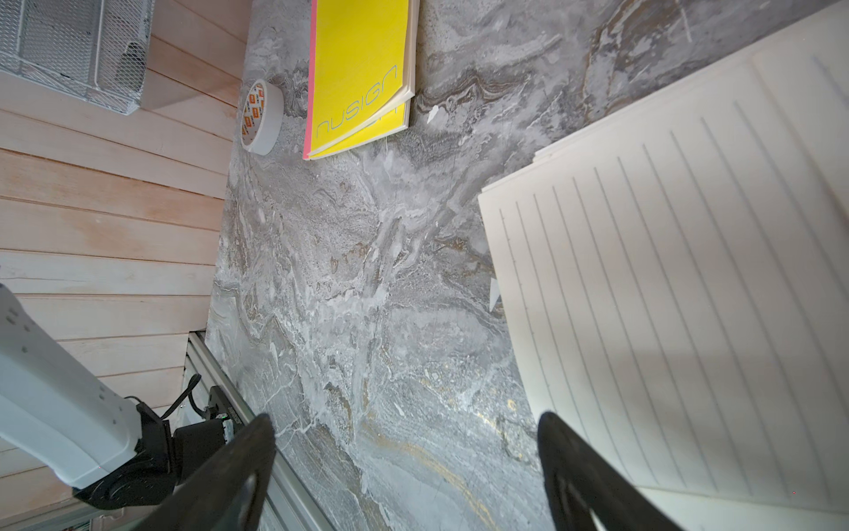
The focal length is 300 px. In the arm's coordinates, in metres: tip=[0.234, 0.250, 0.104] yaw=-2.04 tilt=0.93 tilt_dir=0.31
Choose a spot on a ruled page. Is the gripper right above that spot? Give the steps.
Ruled page: pixel (667, 236)
Going straight down, the gripper lands at: (526, 381)
Error right in the image ≈ 0.065 m
Error up in the image ≈ 0.062 m
Image right, in the arm's axes = (cos(yaw), sin(yaw)) = (cos(-2.04), sin(-2.04)) = (-0.452, -0.892)
Image up, in the arm's axes = (-sin(yaw), cos(yaw)) = (0.892, -0.452)
Move = error right · image right + error up · image up = 0.065 · (-0.452, -0.892) + 0.062 · (0.892, -0.452) = (0.026, -0.086) m
Target = tip + move = (0.234, 0.250) + (0.026, -0.086) = (0.260, 0.164) m
Length of the move = √(0.026² + (-0.086)²) = 0.090 m
Lined up (within 0.02 m)? 0.090 ≥ 0.02, so no
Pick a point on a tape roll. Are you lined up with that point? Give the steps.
Tape roll: pixel (263, 102)
Going straight down, the gripper lands at: (526, 381)
Error right in the image ≈ -0.327 m
Error up in the image ≈ 0.292 m
Image right, in the arm's axes = (cos(yaw), sin(yaw)) = (cos(-2.04), sin(-2.04)) = (-0.452, -0.892)
Image up, in the arm's axes = (-sin(yaw), cos(yaw)) = (0.892, -0.452)
Move = error right · image right + error up · image up = -0.327 · (-0.452, -0.892) + 0.292 · (0.892, -0.452) = (0.408, 0.160) m
Target = tip + move = (0.234, 0.250) + (0.408, 0.160) = (0.642, 0.410) m
Length of the move = √(0.408² + 0.160²) = 0.438 m
Lined up (within 0.02 m)? 0.438 ≥ 0.02, so no
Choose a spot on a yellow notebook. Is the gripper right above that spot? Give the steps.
Yellow notebook: pixel (364, 34)
Going straight down, the gripper lands at: (526, 381)
Error right in the image ≈ -0.122 m
Error up in the image ≈ 0.262 m
Image right, in the arm's axes = (cos(yaw), sin(yaw)) = (cos(-2.04), sin(-2.04)) = (-0.452, -0.892)
Image up, in the arm's axes = (-sin(yaw), cos(yaw)) = (0.892, -0.452)
Move = error right · image right + error up · image up = -0.122 · (-0.452, -0.892) + 0.262 · (0.892, -0.452) = (0.289, -0.010) m
Target = tip + move = (0.234, 0.250) + (0.289, -0.010) = (0.523, 0.240) m
Length of the move = √(0.289² + (-0.010)²) = 0.289 m
Lined up (within 0.02 m)? 0.289 ≥ 0.02, so no
